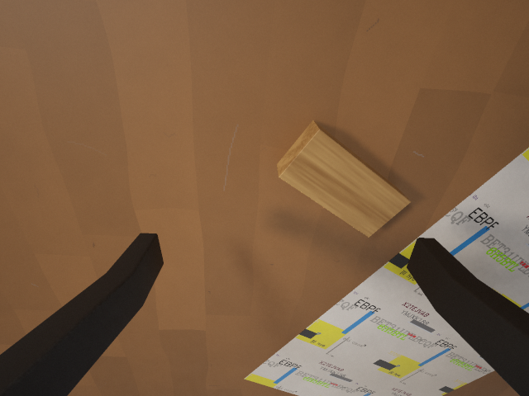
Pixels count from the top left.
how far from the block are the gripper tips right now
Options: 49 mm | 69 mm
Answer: 49 mm
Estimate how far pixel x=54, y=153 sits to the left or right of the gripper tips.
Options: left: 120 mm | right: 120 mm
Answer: left: 120 mm
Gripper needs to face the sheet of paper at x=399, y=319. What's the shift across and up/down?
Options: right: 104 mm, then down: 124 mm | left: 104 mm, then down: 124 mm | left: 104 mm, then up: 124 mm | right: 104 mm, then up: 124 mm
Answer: right: 104 mm, then down: 124 mm
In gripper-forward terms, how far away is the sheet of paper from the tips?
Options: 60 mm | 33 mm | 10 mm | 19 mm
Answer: 60 mm
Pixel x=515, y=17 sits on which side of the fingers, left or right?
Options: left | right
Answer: right
